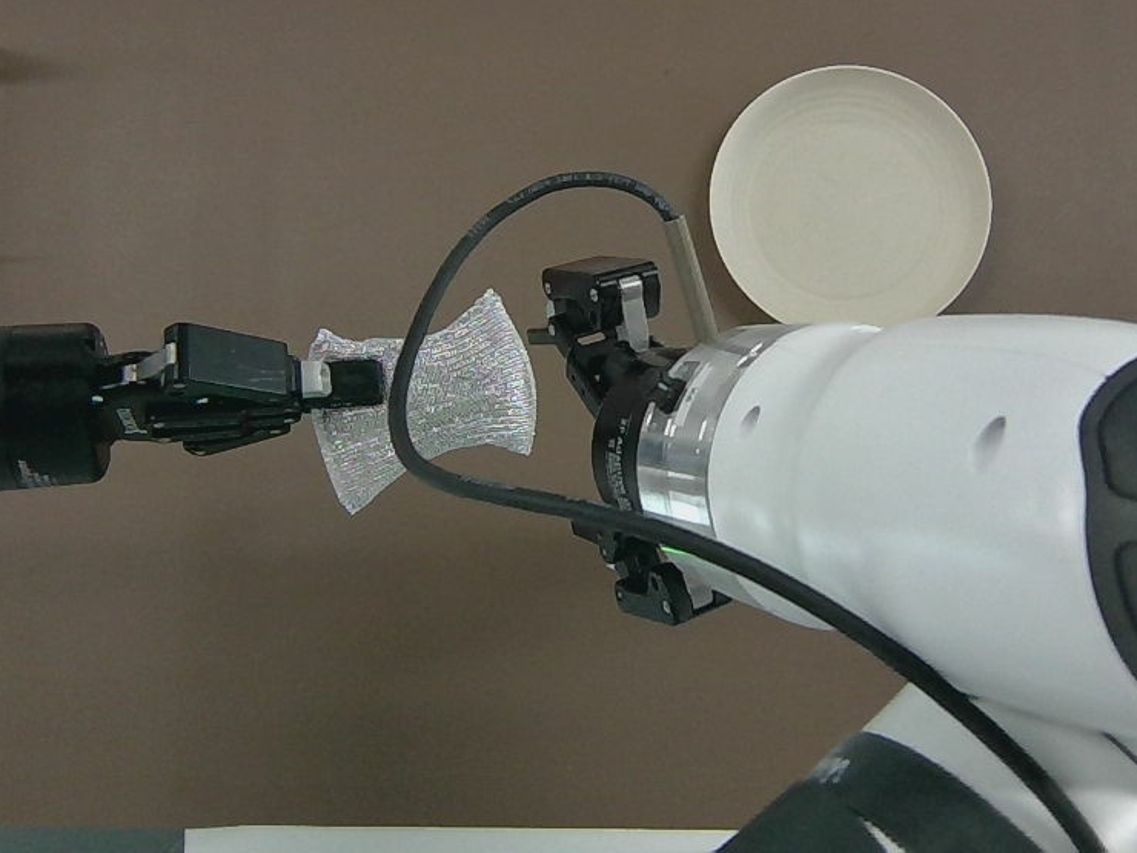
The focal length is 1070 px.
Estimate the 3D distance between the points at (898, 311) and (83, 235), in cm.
65.4
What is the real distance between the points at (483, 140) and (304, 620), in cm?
40.4
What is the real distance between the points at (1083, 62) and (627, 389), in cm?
65.8
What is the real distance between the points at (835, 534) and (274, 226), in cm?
73.4
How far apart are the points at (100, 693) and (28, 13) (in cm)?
55.0
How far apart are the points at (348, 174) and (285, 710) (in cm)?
42.2
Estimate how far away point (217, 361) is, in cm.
46.3
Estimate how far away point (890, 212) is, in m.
0.856
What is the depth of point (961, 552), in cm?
20.5
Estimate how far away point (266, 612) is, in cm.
83.4
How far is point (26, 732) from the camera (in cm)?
81.4
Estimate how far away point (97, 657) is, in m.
0.815
